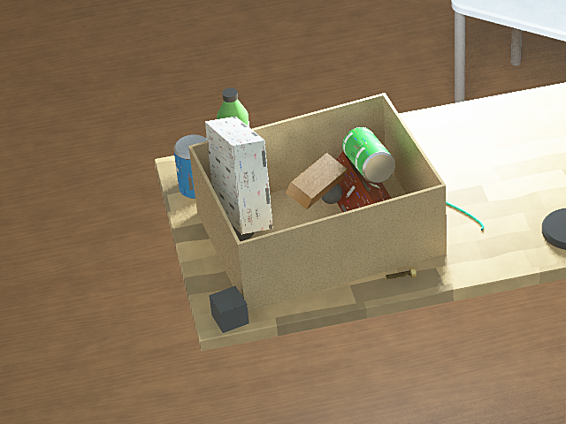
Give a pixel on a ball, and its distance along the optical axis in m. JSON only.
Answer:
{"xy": [332, 195], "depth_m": 3.335}

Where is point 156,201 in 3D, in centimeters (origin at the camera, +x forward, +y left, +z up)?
(474.6, 34.0, 2.7)

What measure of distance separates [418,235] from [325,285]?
19.7 cm

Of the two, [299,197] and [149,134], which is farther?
[149,134]

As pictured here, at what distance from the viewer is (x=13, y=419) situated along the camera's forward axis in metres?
4.19

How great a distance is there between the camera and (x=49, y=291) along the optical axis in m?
4.51

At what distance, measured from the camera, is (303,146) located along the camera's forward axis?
11.231 ft

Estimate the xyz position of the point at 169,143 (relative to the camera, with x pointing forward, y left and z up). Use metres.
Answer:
(4.929, 0.318, 0.192)

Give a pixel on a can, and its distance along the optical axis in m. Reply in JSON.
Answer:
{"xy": [368, 155], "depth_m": 3.282}

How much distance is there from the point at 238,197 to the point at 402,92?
1.92 metres

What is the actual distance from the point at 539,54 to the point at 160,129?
1.12m

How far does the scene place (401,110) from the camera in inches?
195.73

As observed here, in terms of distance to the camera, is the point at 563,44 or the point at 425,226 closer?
the point at 425,226

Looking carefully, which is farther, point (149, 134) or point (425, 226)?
point (149, 134)

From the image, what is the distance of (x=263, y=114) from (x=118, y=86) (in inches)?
18.14

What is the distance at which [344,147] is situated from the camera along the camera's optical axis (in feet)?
11.06

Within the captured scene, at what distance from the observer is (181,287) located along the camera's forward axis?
14.732 ft

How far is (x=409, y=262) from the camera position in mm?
3294

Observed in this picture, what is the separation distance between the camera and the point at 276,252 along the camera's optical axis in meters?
3.16
